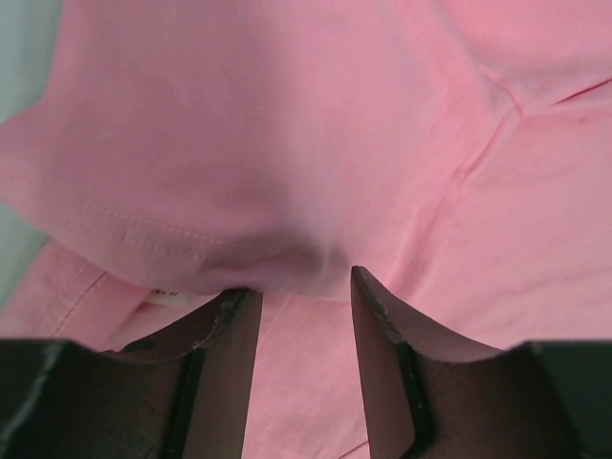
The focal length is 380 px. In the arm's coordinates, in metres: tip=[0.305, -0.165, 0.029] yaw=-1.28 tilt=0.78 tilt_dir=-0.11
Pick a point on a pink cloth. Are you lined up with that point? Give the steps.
Pink cloth: at (213, 145)
Where the gripper would land if it went straight down: (298, 271)
Offset right in the picture ≈ -0.032 m
Offset up in the picture ≈ 0.048 m
Picture right, in the arm's axes = (cos(yaw), sin(yaw)) = (cos(-1.28), sin(-1.28)) = (0.287, -0.958)
Picture up, in the arm's axes = (-sin(yaw), cos(yaw)) = (0.958, 0.287)
Move = offset right × picture right + offset up × picture up = -0.032 × (0.287, -0.958) + 0.048 × (0.958, 0.287) = (0.037, 0.044) m
New position = tip + move = (0.305, -0.165) + (0.037, 0.044) = (0.342, -0.121) m
Length of the move = √(0.037² + 0.044²) = 0.057 m
Lined up (within 0.02 m)? 0.057 ≥ 0.02, so no
